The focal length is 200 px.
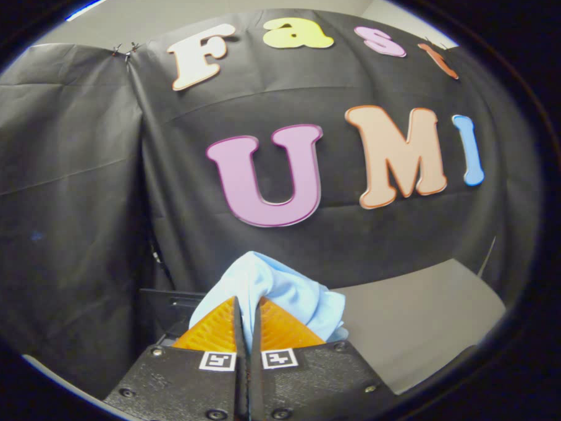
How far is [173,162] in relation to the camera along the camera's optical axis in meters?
0.564

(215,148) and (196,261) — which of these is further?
(196,261)

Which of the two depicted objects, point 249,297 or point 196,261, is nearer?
point 249,297

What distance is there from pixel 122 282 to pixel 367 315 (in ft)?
2.246

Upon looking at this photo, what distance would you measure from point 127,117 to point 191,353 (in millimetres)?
720

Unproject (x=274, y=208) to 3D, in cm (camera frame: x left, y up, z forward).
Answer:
(1.8, 0.6, 56.8)

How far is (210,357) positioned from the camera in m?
0.056

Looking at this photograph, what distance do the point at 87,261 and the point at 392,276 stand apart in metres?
0.908

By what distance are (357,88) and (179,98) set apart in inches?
20.74

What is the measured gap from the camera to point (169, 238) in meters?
0.565

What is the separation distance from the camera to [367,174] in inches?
19.11

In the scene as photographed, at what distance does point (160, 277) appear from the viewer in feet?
1.858

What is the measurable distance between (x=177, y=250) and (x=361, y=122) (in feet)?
2.237

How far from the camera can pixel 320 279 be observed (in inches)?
24.45

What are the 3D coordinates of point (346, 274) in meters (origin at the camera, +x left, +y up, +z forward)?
(-0.222, -0.232, 0.604)

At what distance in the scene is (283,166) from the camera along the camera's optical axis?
0.520 m

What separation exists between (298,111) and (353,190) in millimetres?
273

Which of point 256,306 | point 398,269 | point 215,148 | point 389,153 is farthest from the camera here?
point 398,269

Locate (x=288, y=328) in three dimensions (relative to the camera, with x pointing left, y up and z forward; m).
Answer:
(-0.007, -0.073, 0.092)

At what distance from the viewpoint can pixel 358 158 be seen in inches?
19.08

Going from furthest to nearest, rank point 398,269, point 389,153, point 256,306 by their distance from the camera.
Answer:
point 398,269 > point 389,153 > point 256,306

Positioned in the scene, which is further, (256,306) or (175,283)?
(175,283)

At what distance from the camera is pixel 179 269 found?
0.593 m
